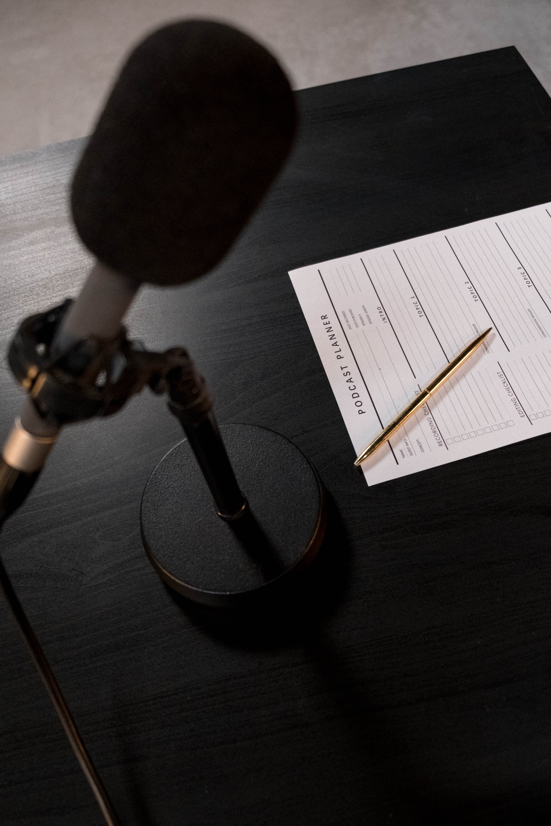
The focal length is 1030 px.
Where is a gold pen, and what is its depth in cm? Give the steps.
Position in the image: (420, 398)
Endpoints: (354, 464), (490, 327)
Size in pixels = √((490 − 354)² + (464 − 327)²) = 193 px
Physical size ≈ 12.8 cm
Depth = focal length × physical size / size in pixels = 1030 × 12.8 / 193 = 68.3 cm
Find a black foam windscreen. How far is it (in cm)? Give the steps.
Position in the image: (182, 151)
Endpoints: (120, 273), (242, 32)
Size in pixels = √((242 − 120)² + (273 − 32)²) = 270 px
Physical size ≈ 11.0 cm
Depth = focal length × physical size / size in pixels = 1030 × 11.0 / 270 = 42.0 cm
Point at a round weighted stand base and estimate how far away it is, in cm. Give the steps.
Position in the image: (239, 540)
Endpoints: (150, 558), (317, 477)
Size in pixels = √((317 − 150)² + (558 − 477)²) = 186 px
Physical size ≈ 11.5 cm
Depth = focal length × physical size / size in pixels = 1030 × 11.5 / 186 = 63.7 cm
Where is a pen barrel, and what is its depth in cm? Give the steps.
Position in the image: (394, 425)
Endpoints: (354, 463), (428, 391)
Size in pixels = √((428 − 354)² + (463 − 391)²) = 103 px
Physical size ≈ 6.8 cm
Depth = focal length × physical size / size in pixels = 1030 × 6.8 / 103 = 68.0 cm
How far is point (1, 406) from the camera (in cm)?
73.2
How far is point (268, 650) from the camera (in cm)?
61.8
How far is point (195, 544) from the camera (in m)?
0.635
